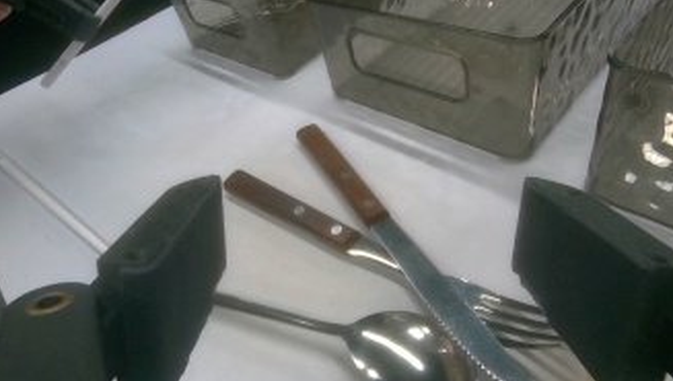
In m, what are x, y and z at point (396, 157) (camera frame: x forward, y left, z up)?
(0.275, -0.036, 0.020)

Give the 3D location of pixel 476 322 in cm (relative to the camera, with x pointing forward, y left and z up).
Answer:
(18.5, -5.7, -5.4)

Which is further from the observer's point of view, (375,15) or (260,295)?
(375,15)

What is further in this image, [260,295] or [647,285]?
[260,295]

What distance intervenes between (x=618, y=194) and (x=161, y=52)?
16.51 inches

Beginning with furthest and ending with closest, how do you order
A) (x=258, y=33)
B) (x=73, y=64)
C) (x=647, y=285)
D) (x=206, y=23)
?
(x=73, y=64), (x=206, y=23), (x=258, y=33), (x=647, y=285)

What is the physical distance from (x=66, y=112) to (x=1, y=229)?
0.466 ft

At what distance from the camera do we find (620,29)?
28.3cm

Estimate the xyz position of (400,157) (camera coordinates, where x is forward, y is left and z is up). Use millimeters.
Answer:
(274, -39, 20)

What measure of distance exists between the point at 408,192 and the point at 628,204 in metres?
0.105

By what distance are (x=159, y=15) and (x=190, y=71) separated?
0.170m

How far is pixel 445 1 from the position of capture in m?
0.392

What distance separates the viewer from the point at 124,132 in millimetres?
358

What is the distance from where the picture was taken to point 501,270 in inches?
8.19

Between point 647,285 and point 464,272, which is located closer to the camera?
point 647,285

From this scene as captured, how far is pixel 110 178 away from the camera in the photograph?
319 mm

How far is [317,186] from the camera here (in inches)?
10.65

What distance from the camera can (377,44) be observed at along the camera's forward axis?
0.261m

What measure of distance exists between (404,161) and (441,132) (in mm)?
31

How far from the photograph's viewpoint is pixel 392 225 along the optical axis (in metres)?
0.228

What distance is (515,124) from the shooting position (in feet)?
0.772

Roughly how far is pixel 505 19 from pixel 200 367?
0.330 meters

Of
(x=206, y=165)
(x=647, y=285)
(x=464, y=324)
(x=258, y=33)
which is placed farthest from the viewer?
(x=258, y=33)
